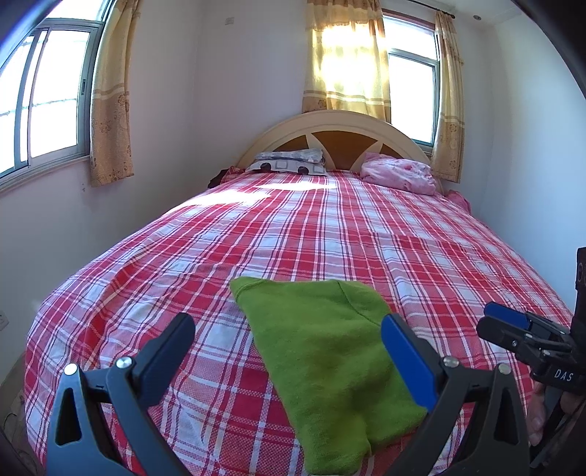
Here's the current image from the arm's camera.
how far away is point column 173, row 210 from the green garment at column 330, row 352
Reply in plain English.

approx 0.840m

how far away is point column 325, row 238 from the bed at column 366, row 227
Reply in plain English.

approx 0.180m

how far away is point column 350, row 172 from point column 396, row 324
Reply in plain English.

approx 1.850m

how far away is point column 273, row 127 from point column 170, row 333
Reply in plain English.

approx 2.004m

